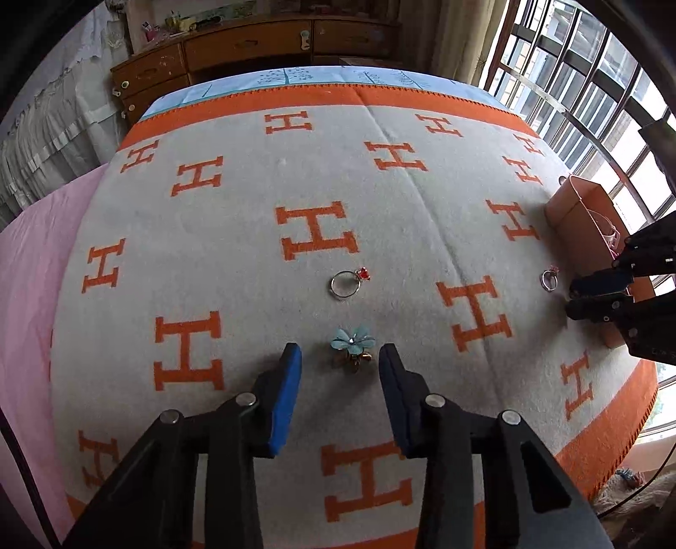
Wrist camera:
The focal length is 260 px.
[request] Give me the depth of the red stone at (347, 284). Round it.
[reply] 15 cm
[request] Say whether the point at (508, 286) is located less than 29 cm from the camera that shot this.
[reply] Yes
